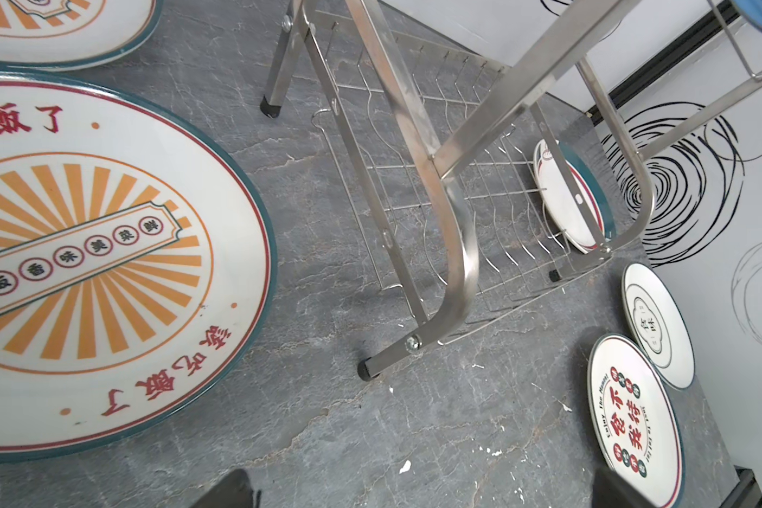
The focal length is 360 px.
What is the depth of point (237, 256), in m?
0.25
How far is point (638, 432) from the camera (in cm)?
47.1
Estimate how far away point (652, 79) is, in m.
0.77
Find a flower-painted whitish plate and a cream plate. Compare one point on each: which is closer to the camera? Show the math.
Flower-painted whitish plate: at (57, 8), depth ~ 24.3 cm
Cream plate: at (93, 250), depth ~ 20.8 cm
Depths: 20.8 < 24.3
Closer to the camera: cream plate
